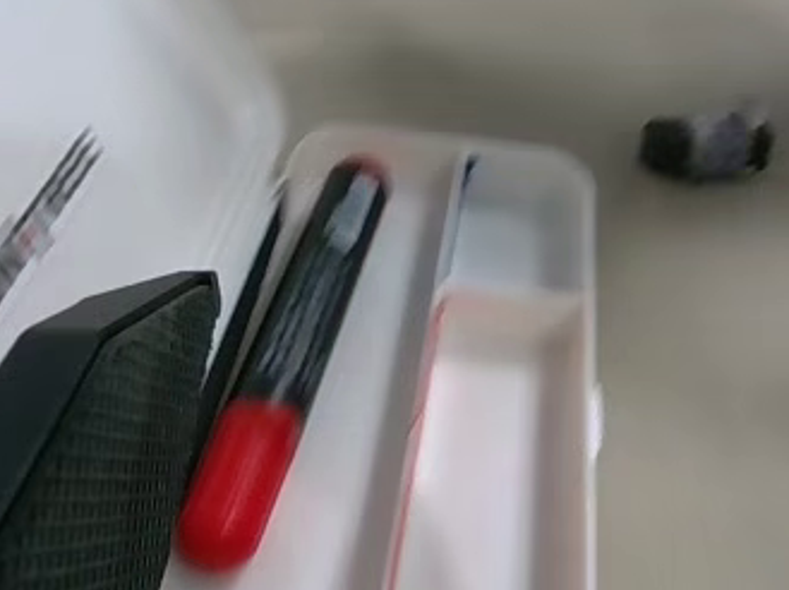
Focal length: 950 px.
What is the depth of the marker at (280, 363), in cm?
20.5
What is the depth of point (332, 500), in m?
0.20
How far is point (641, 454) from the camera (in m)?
0.22
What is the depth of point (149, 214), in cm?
22.0
